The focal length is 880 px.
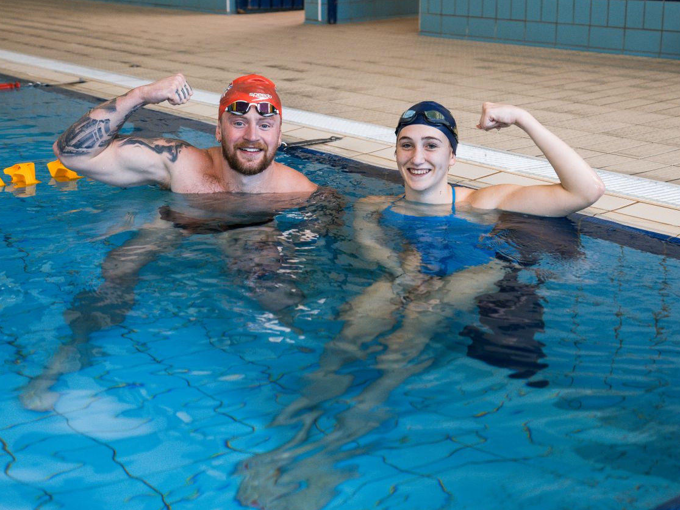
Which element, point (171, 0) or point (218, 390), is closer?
point (218, 390)

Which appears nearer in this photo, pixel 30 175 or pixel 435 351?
pixel 435 351

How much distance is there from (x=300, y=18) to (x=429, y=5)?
3.76 meters

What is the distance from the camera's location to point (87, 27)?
13.1 m

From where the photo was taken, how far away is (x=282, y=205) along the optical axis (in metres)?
3.96

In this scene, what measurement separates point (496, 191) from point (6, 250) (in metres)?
2.05

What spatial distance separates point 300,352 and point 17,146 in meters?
3.57

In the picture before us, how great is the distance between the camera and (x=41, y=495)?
2050mm

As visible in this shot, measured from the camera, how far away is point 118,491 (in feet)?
6.80

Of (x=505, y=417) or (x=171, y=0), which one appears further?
(x=171, y=0)

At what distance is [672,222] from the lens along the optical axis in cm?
370

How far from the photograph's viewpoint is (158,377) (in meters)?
2.61

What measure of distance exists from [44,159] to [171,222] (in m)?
1.82

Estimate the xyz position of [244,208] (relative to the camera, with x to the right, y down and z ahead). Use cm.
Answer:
(-43, -21, 392)

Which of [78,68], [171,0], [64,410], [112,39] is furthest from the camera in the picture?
[171,0]

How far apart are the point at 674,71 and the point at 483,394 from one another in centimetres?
683

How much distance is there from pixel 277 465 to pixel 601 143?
3815mm

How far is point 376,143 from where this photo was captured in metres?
5.30

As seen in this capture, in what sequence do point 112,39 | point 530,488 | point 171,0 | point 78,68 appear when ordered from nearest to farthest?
point 530,488 → point 78,68 → point 112,39 → point 171,0

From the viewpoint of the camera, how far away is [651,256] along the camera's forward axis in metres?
3.43

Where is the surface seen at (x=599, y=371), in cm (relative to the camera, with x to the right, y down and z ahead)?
(76, 34, 260)

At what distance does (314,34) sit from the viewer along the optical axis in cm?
1231

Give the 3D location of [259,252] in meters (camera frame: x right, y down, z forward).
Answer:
(-0.32, -0.01, 3.49)
